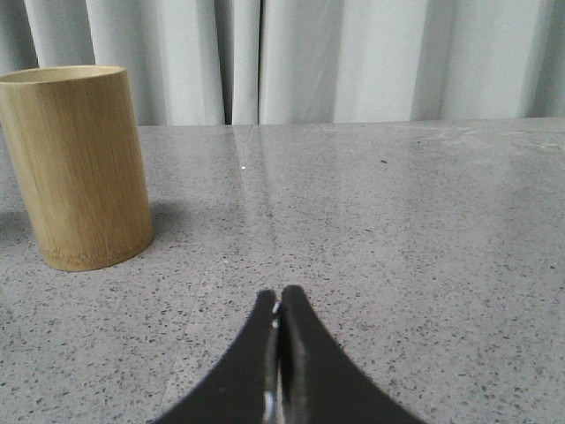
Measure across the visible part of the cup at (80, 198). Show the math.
True size ~ 14.7 cm
Endpoints: (58, 67), (93, 269)
Size in pixels = sqrt((93 - 58)**2 + (269 - 67)**2) = 205 px
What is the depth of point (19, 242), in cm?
34.5
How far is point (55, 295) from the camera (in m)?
0.278
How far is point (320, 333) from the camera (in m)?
0.087
